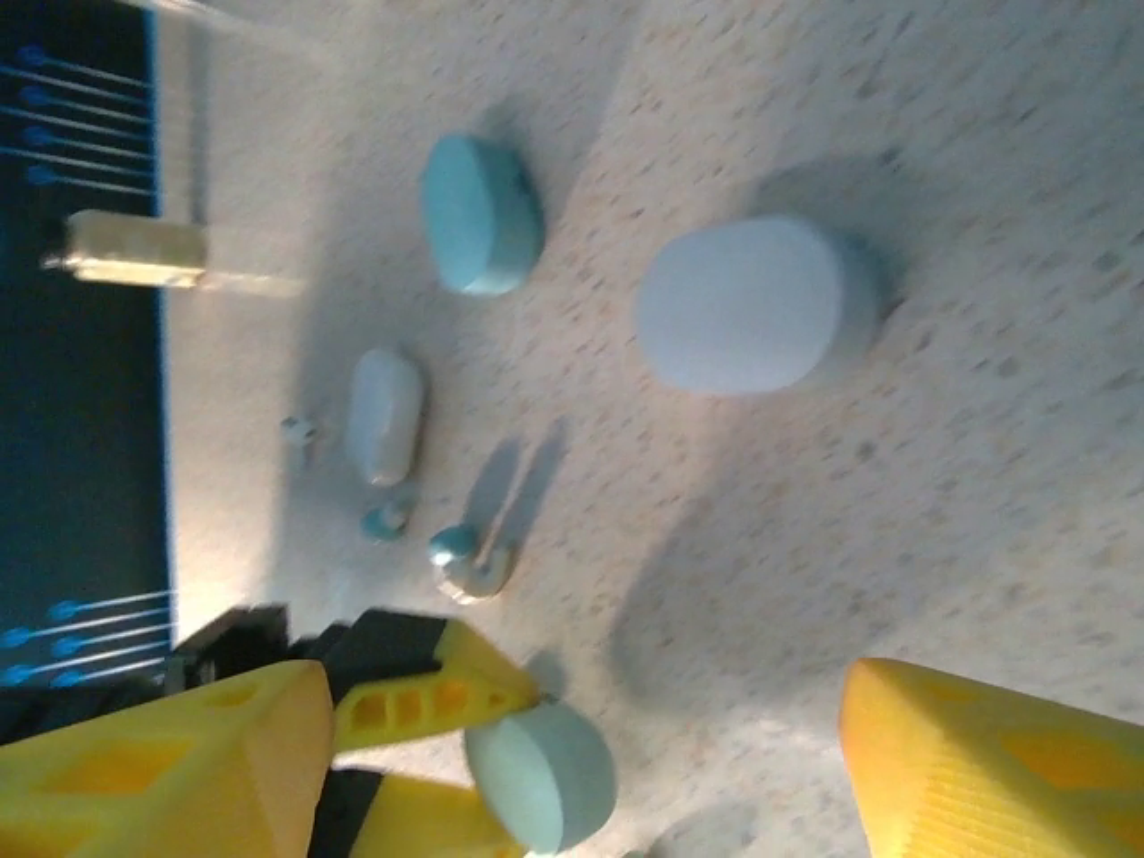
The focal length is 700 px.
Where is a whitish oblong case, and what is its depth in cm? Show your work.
Position in the image: (385, 415)
Edge pixels: (376, 484), (391, 351)
Size in the image = sqrt((391 - 376)**2 + (484 - 351)**2) = 134 px
True size ~ 6.1 cm
Depth = focal length * true size / size in the image = 700 * 6.1 / 134 = 31.9 cm
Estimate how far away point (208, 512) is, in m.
0.60
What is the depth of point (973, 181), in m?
0.15
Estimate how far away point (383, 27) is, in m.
0.33
